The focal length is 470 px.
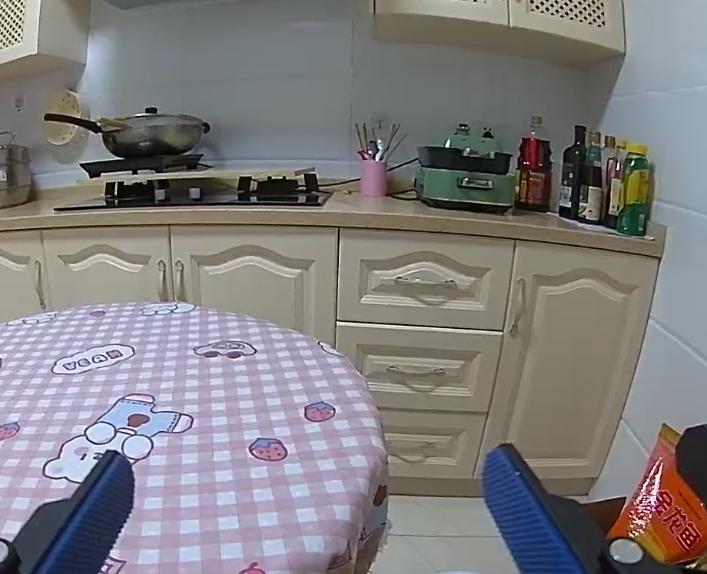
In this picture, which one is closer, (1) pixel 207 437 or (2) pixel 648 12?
(1) pixel 207 437

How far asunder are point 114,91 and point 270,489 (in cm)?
171.5

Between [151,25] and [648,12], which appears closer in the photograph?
[648,12]

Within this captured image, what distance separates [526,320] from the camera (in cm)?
109.1

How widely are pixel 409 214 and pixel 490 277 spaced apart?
23.4 centimetres

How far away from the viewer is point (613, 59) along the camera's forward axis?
47.07 inches

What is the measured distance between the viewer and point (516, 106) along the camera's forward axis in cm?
147.4

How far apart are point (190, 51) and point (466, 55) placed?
3.122 ft

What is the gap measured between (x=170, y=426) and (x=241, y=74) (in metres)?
1.437

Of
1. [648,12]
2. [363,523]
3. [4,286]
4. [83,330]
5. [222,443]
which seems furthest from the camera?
[4,286]

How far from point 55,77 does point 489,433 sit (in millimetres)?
1999

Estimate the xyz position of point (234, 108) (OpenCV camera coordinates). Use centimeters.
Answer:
(-39.8, -62.1, 151.6)

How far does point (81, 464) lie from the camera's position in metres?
0.286

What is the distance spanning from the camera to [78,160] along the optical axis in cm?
157.3

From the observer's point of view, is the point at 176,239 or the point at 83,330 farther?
the point at 176,239

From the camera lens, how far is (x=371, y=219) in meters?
1.043

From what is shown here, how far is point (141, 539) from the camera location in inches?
9.00

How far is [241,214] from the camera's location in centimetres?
105.2

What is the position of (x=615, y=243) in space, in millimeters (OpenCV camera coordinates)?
(640, -114, 1025)

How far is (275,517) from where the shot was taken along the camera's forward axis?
263 millimetres

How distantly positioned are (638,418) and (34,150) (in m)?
2.301

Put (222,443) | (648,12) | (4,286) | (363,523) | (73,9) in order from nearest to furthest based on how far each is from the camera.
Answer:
1. (363,523)
2. (222,443)
3. (648,12)
4. (4,286)
5. (73,9)

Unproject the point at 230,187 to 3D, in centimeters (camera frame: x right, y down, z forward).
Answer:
(-35.8, -30.1, 135.4)
